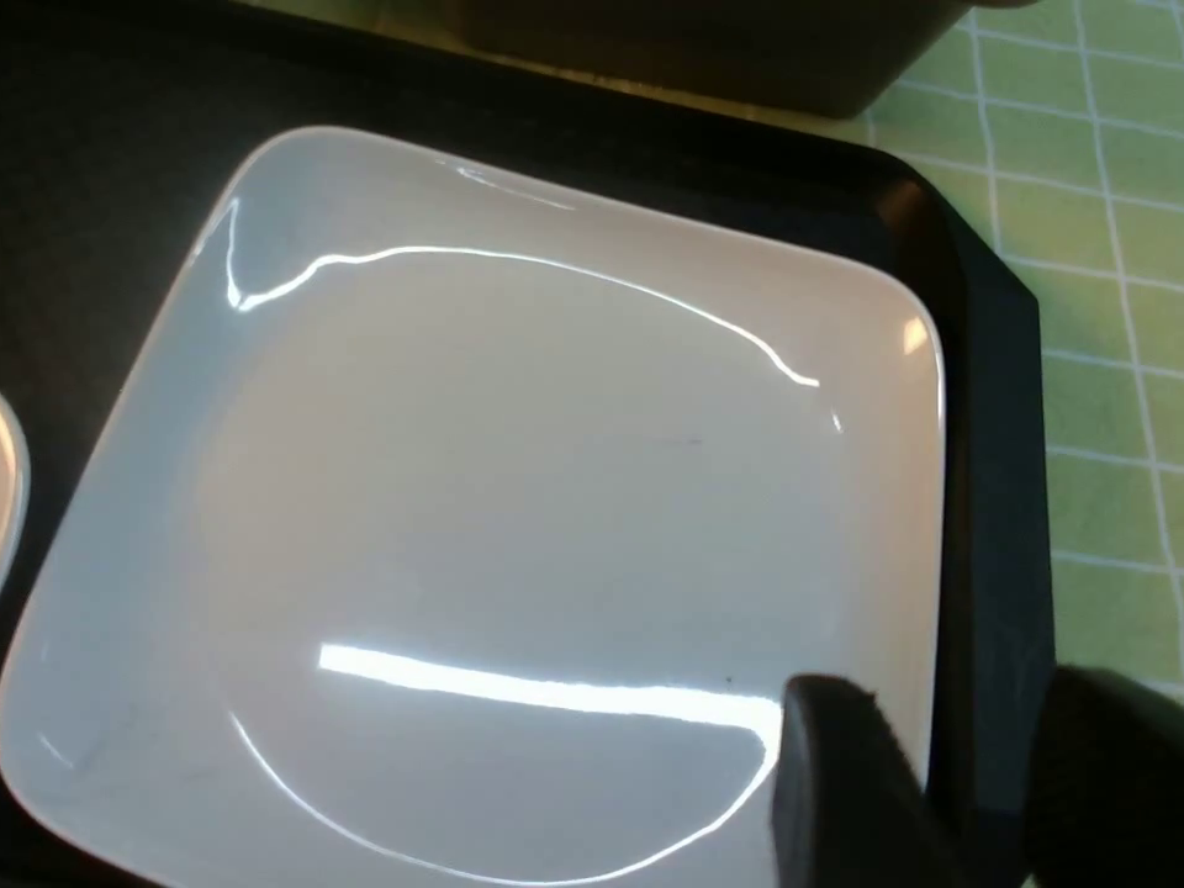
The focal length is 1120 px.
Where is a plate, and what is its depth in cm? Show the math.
Pixel: (509, 491)
Endpoints: (90, 461), (932, 684)
Apparent size = √((932 - 90)² + (684 - 461)²) = 871 px
Real size ≈ 24.7 cm
Distance = focal length × real size / apparent size = 1120 × 24.7 / 871 = 31.8 cm
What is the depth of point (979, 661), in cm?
30.7
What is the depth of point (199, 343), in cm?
34.7
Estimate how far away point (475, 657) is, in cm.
31.6
